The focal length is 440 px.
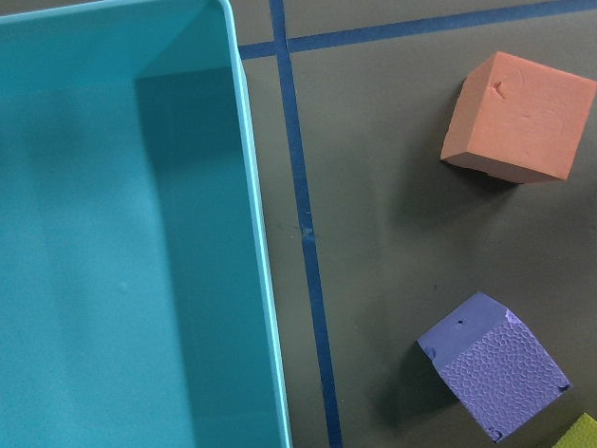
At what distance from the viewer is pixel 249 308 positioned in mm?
331

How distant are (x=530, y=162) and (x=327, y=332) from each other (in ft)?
0.59

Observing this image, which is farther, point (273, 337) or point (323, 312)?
point (323, 312)

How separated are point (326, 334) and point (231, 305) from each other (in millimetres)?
75

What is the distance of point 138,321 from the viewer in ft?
1.09

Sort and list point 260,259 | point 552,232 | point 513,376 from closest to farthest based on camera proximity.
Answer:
point 260,259 → point 513,376 → point 552,232

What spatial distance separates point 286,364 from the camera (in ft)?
1.09

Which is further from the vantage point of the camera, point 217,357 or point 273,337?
point 217,357

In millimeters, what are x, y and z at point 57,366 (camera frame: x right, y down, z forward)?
(-185, 110, 338)

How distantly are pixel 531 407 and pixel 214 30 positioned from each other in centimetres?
29.9

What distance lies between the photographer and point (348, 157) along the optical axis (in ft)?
1.05

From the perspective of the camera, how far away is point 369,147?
1.052 feet

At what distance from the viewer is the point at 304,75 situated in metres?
0.32

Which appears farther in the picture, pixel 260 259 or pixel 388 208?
pixel 388 208

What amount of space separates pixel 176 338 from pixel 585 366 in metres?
0.31

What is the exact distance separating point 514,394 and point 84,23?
1.073 feet

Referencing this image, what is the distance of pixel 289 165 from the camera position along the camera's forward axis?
0.32 m

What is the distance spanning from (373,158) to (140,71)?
17.5 centimetres

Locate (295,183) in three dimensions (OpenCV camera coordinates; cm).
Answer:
(-0.2, -3.0, 32.4)

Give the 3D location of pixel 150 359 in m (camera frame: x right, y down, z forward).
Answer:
(-0.112, 0.103, 0.335)

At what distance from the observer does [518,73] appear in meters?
0.26

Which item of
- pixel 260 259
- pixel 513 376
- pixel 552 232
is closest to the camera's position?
pixel 260 259

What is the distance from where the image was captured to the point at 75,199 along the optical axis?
32.8 centimetres
